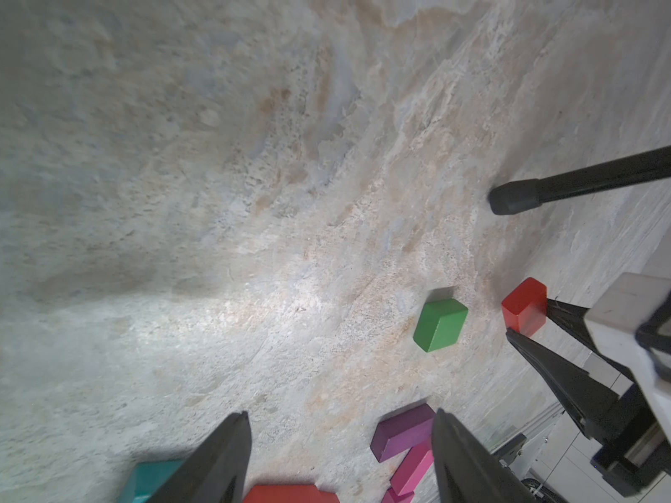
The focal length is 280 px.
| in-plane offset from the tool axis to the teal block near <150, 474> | 9 cm to the left / 5 cm down |
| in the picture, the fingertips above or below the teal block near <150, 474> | above |
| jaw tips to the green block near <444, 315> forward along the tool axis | 9 cm |
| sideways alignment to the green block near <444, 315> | 7 cm to the right |
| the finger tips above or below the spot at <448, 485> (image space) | above |
